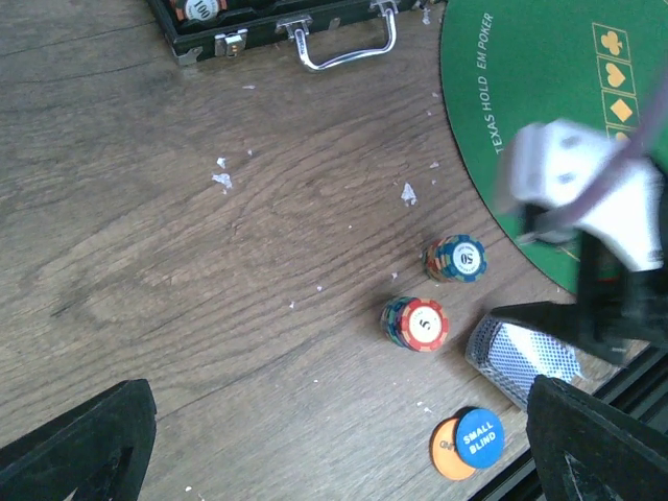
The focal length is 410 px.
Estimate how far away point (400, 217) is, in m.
0.368
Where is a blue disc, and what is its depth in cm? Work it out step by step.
Pixel: (478, 437)
Opposite edges: (479, 408), (479, 468)
Span in the image = 468 - 408 = 60 px
Physical span: about 4.8 cm
Depth = focal length * physical span / span in the image = 410 * 4.8 / 60 = 32.8 cm
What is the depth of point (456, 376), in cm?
35.8
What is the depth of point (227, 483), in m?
0.288
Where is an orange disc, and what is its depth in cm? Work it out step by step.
Pixel: (449, 463)
Opposite edges: (440, 424), (459, 479)
Span in the image = sqrt((459 - 440)^2 + (479 - 424)^2) = 58 px
Physical span: about 4.8 cm
Depth = focal length * physical span / span in the image = 410 * 4.8 / 58 = 33.9 cm
